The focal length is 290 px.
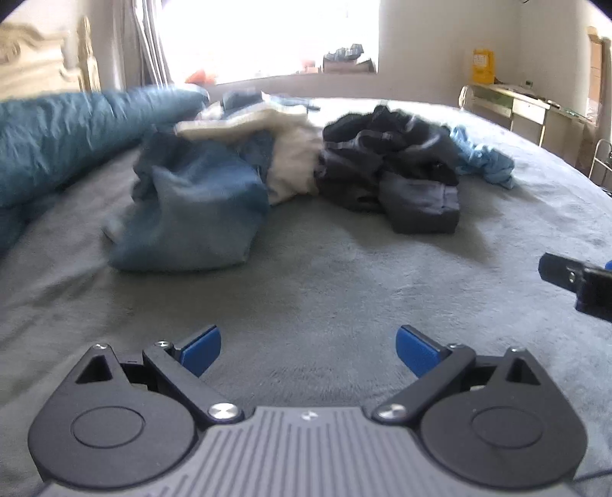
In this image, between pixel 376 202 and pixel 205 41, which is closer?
pixel 376 202

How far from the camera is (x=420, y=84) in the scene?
62.12 inches

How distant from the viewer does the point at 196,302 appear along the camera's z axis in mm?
224

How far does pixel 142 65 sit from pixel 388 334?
7.126ft

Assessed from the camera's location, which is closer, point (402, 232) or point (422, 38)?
point (402, 232)

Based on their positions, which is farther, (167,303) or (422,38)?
(422,38)

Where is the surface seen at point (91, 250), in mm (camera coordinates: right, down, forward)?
(-281, -12, 287)

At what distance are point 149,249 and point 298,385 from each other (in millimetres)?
182

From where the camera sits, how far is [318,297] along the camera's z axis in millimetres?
222

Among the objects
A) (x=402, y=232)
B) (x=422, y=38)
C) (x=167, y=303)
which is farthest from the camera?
(x=422, y=38)

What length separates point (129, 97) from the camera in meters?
0.615

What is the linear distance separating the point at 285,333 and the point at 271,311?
0.024m

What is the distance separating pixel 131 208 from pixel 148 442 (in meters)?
0.390

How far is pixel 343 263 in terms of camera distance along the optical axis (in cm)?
24.9

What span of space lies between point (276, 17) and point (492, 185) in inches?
88.44

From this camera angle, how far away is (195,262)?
0.799 ft

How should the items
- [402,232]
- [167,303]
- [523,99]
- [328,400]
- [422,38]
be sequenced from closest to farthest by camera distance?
[328,400], [167,303], [402,232], [523,99], [422,38]

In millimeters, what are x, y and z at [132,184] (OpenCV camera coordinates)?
(-301, -129, 404)

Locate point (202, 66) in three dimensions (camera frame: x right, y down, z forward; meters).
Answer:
(-0.739, -1.352, 1.541)

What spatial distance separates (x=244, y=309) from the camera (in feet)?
0.710

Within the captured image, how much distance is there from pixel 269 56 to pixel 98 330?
1.932 m

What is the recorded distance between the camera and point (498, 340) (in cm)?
17.1

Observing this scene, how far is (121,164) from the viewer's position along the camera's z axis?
18.89 inches
